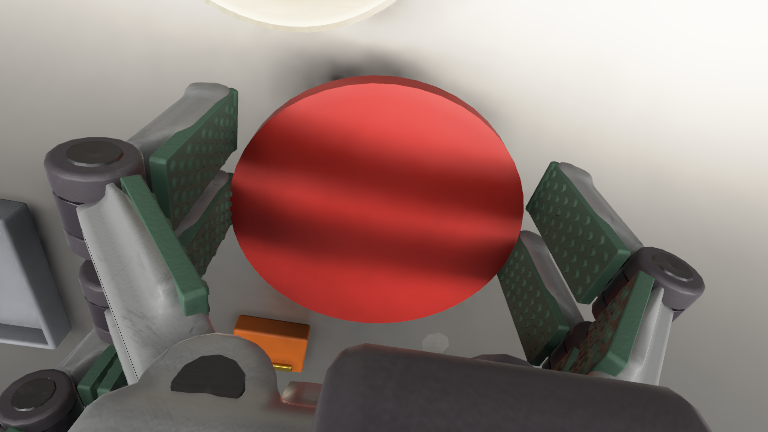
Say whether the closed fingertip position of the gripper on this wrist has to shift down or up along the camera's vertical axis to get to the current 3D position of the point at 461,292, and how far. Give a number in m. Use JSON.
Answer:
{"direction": "down", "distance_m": 0.037}

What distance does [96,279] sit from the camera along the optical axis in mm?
89

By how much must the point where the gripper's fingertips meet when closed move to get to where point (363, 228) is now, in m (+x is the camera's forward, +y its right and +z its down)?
(0.005, -0.008, 0.011)

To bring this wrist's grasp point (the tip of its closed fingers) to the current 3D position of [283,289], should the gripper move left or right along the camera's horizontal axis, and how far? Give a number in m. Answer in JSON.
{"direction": "left", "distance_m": 0.041}

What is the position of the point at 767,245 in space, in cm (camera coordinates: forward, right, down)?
(22.7, 22.1, 1.7)

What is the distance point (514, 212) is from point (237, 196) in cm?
9.6

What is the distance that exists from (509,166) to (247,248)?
98 mm

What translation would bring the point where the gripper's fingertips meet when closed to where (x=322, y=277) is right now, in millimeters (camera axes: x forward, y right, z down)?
(20, -25, 30)

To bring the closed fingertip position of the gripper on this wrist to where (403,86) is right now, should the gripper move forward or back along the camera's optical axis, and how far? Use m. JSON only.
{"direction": "back", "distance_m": 0.023}

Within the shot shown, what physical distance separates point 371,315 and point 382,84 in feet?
0.322

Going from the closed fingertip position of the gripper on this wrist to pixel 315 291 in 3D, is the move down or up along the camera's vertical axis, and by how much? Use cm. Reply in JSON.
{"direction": "down", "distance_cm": 3.7}

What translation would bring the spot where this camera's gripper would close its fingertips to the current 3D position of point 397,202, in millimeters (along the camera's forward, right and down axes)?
(-1, 4, 2)

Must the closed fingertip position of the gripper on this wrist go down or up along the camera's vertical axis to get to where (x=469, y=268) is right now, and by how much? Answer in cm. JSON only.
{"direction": "down", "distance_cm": 2.7}

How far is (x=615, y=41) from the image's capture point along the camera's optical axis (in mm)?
164

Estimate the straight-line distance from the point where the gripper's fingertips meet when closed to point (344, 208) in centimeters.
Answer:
1.5

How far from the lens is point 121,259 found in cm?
6.4

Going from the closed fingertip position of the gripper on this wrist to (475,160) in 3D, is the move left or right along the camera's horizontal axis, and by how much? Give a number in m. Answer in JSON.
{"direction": "right", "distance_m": 0.029}

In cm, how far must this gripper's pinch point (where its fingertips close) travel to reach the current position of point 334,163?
2.2

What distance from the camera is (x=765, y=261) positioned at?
0.234 meters

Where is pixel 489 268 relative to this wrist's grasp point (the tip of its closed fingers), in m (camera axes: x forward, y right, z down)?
(0.017, 0.041, 0.026)
